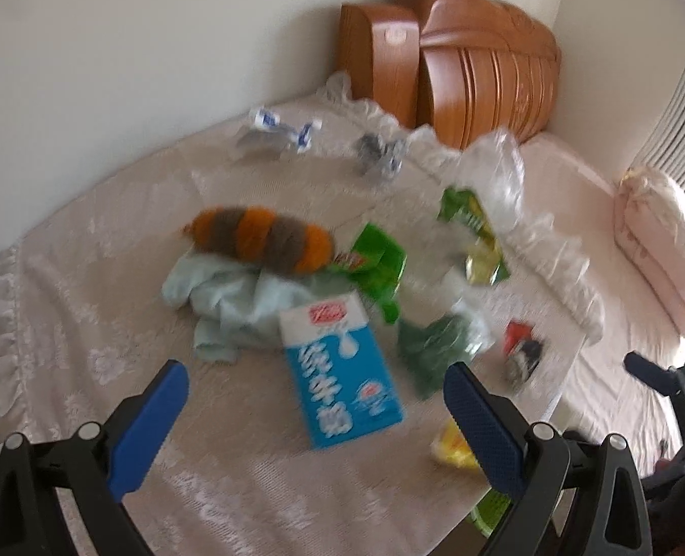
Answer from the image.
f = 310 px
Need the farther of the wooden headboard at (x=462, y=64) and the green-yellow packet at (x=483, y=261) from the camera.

I'd go with the wooden headboard.

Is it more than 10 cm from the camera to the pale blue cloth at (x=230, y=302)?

yes

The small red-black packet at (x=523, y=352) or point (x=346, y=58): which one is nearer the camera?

The small red-black packet at (x=523, y=352) is closer to the camera.

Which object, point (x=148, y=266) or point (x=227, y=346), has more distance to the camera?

Point (x=148, y=266) is the farther one.

